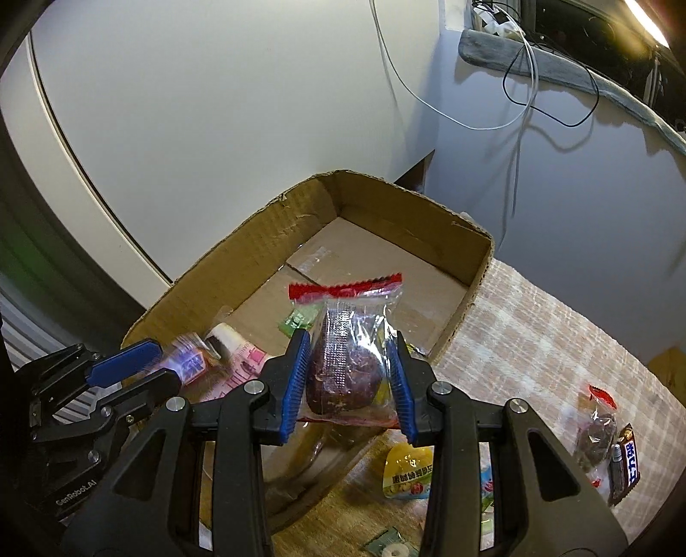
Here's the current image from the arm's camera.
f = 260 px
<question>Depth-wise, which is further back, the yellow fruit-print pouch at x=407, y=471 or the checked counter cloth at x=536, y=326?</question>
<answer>The checked counter cloth.</answer>
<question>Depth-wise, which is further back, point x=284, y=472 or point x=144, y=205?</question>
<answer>Point x=144, y=205.</answer>
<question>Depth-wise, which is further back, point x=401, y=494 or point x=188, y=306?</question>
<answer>Point x=188, y=306.</answer>
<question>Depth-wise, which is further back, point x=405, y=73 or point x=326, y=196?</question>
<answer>Point x=405, y=73.</answer>
